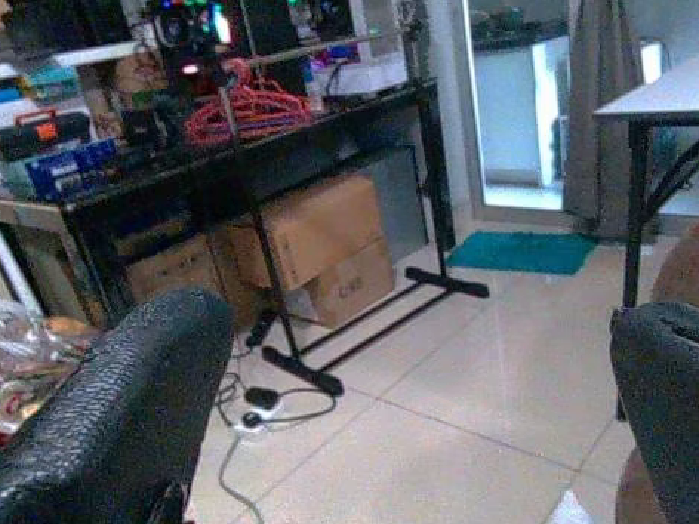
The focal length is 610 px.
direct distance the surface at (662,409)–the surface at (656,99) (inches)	46.7
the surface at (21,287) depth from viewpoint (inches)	64.5
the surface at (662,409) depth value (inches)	3.3
